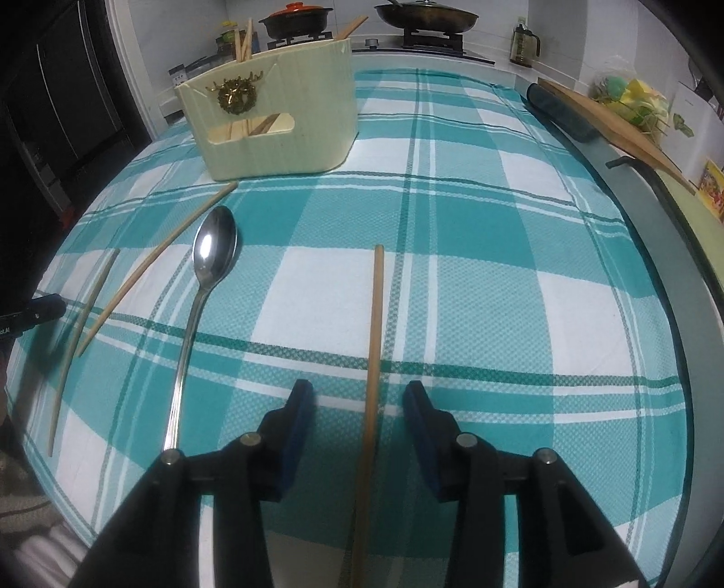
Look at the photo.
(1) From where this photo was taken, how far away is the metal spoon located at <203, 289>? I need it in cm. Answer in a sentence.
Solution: The camera depth at the metal spoon located at <203, 289> is 17.5 cm.
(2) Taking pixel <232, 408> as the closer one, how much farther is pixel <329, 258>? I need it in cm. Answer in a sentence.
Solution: The distance from the camera to pixel <329, 258> exceeds that to pixel <232, 408> by 4.8 cm.
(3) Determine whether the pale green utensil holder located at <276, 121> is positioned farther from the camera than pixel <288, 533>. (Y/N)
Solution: Y
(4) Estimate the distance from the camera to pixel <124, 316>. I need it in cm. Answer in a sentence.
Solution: Seen from the camera, pixel <124, 316> lies at a depth of 17.1 cm.
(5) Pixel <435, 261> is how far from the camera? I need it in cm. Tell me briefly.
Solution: The depth of pixel <435, 261> is 17.2 cm.
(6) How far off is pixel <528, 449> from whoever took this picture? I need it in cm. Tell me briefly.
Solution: The camera depth at pixel <528, 449> is 10.9 cm.
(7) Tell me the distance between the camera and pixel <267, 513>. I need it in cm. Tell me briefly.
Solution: The depth of pixel <267, 513> is 10.4 cm.
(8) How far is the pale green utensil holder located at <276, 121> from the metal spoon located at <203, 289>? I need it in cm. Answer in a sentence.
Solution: Measured in 3D, the distance from the pale green utensil holder located at <276, 121> to the metal spoon located at <203, 289> is 15.9 cm.
